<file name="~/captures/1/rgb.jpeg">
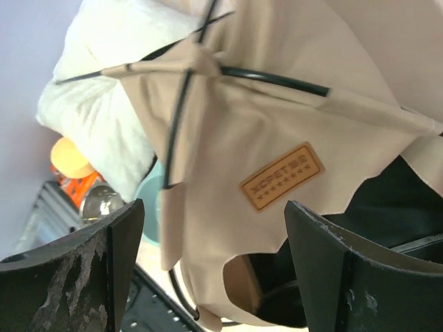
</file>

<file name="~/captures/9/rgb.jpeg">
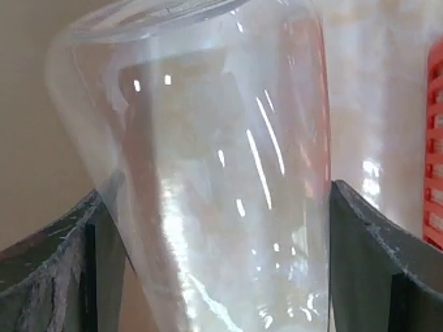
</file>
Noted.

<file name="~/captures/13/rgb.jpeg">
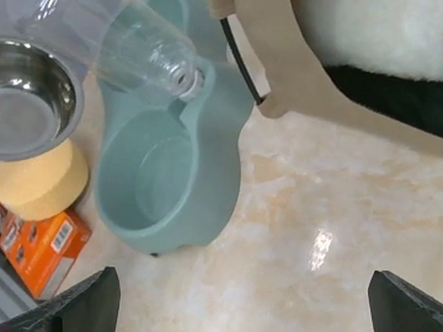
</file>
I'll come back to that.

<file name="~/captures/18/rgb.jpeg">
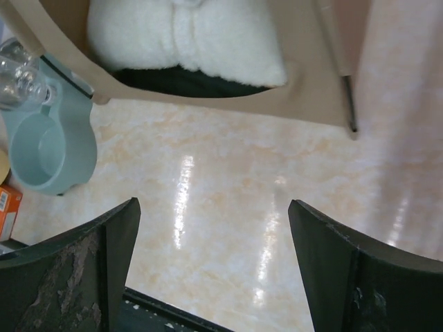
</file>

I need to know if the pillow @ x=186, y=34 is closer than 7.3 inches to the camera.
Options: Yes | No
No

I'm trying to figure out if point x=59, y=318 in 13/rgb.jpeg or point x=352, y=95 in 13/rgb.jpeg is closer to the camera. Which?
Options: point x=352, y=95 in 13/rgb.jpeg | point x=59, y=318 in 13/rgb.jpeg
point x=59, y=318 in 13/rgb.jpeg

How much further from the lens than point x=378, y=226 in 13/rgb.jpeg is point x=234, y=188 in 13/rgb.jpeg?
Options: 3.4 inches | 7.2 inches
3.4 inches

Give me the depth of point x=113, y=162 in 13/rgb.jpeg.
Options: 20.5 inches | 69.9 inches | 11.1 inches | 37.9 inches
20.5 inches

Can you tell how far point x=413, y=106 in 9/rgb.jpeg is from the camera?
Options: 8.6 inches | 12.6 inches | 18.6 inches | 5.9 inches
12.6 inches

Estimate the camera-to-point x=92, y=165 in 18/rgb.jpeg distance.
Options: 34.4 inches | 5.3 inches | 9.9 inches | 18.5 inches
18.5 inches

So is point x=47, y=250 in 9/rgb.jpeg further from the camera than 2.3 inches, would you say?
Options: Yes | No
Yes

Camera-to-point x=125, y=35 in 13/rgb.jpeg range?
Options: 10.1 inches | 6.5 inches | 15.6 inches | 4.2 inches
15.6 inches

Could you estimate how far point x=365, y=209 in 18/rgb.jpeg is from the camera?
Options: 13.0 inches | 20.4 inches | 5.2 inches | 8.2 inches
13.0 inches

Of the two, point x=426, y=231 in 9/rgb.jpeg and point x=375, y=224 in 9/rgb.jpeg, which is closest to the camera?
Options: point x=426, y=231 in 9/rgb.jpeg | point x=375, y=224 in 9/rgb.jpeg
point x=375, y=224 in 9/rgb.jpeg

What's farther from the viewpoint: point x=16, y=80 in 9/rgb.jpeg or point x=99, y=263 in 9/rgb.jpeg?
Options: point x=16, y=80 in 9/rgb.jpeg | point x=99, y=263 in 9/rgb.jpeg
point x=16, y=80 in 9/rgb.jpeg

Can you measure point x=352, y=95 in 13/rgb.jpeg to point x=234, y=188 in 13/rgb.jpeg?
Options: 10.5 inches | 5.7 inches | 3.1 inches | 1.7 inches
5.7 inches

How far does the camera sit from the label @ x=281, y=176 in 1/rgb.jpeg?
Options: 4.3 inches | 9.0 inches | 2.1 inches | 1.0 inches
9.0 inches

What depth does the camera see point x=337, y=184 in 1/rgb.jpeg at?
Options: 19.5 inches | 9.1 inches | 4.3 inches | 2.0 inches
9.1 inches

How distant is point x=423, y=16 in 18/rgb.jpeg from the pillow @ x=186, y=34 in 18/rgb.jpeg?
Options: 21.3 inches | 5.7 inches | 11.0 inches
11.0 inches

